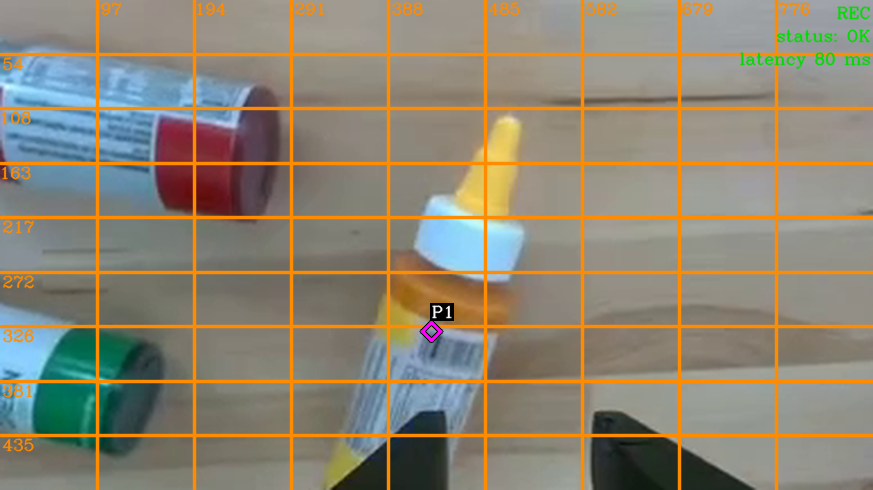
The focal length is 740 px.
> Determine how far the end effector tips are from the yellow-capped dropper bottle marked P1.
8 centimetres
